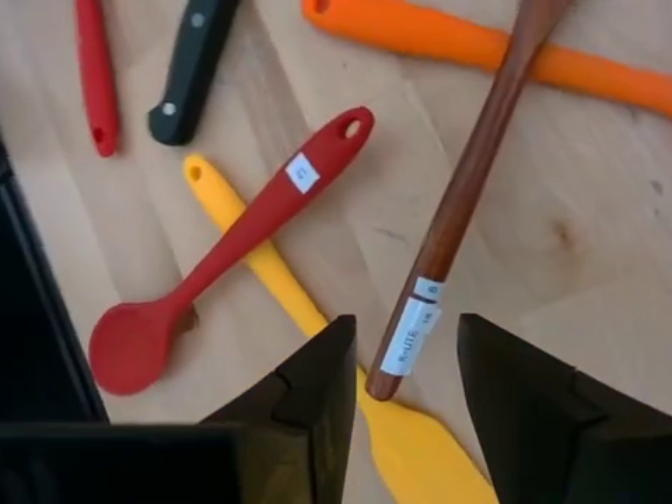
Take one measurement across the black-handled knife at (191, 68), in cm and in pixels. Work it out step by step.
True size ≈ 1.9 cm
Edge pixels: (171, 62), (213, 76)
Apparent size = √((213 − 171)² + (76 − 62)²) = 44 px
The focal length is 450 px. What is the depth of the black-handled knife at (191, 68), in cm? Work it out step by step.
Distance from the camera = focal length × true size ÷ apparent size = 450 × 1.9 ÷ 44 = 19.4 cm
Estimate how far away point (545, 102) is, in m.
0.157
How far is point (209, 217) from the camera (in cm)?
21.7
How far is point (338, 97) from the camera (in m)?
0.185
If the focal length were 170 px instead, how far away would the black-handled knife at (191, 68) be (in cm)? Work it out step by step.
Distance from the camera = focal length × true size ÷ apparent size = 170 × 1.9 ÷ 44 = 7.3 cm
